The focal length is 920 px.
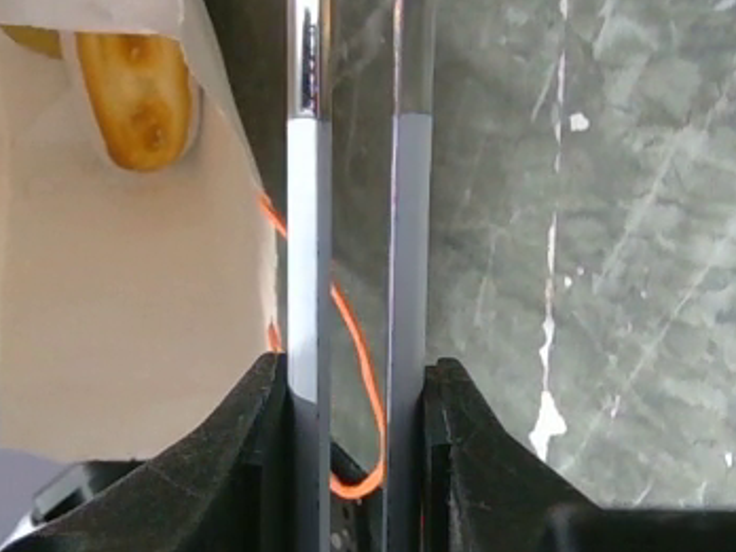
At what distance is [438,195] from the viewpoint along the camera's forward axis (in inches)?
15.11

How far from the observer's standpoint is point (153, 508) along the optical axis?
0.279ft

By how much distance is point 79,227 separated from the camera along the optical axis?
1.578 ft

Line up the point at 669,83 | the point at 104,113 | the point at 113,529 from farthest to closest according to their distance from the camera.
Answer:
1. the point at 104,113
2. the point at 669,83
3. the point at 113,529

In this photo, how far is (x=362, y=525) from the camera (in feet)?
1.742

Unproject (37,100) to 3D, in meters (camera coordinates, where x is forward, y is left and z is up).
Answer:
(0.541, 0.193, 0.103)

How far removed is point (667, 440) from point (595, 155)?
0.101 metres

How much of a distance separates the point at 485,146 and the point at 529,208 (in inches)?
1.21

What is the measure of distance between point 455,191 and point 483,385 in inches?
3.43

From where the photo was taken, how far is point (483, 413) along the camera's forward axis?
0.112 meters

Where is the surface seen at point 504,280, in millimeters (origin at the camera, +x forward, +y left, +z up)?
(362, -54, -2)

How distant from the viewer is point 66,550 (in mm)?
72

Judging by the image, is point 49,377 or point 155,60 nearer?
point 49,377

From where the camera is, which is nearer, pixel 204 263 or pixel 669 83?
pixel 669 83

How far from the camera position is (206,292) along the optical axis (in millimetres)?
444

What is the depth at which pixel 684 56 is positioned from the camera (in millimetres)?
256

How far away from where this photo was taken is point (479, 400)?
11.7cm

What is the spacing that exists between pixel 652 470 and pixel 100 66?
1.127ft

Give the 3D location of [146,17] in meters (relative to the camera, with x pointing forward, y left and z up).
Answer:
(0.269, 0.064, 0.076)

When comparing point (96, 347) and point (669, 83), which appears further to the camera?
point (96, 347)

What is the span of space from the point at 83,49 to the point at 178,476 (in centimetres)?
44.0

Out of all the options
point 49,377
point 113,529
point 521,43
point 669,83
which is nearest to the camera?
point 113,529

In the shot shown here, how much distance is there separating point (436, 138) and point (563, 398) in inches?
4.52
